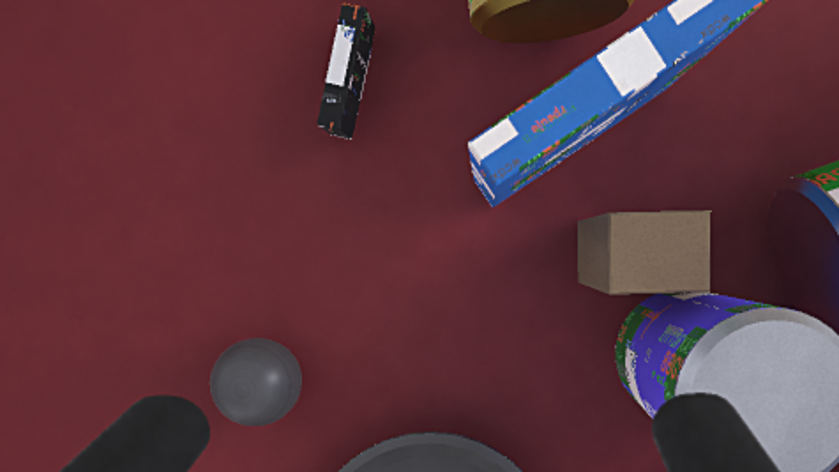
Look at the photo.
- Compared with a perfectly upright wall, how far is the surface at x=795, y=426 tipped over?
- Approx. 90 deg
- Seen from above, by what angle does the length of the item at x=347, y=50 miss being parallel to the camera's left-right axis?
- Approx. 77 deg
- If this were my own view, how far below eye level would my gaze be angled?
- Approx. 85 deg
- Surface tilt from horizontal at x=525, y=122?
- Approx. 0 deg
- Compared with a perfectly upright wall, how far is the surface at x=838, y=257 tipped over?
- Approx. 0 deg
